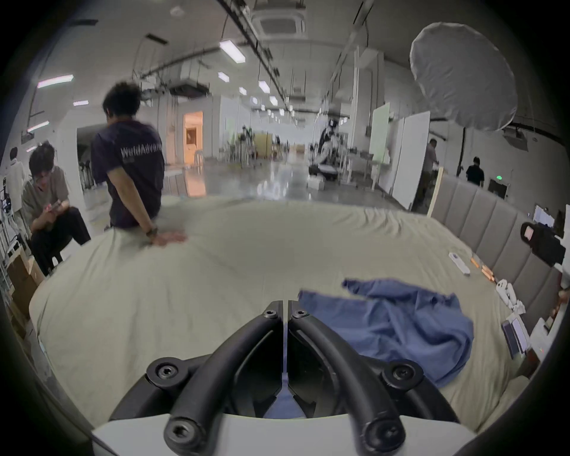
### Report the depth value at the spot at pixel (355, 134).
473.8cm.

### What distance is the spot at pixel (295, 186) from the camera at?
327.2cm.

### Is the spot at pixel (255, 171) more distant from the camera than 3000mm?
Yes.

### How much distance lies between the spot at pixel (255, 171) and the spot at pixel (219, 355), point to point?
487.1cm.

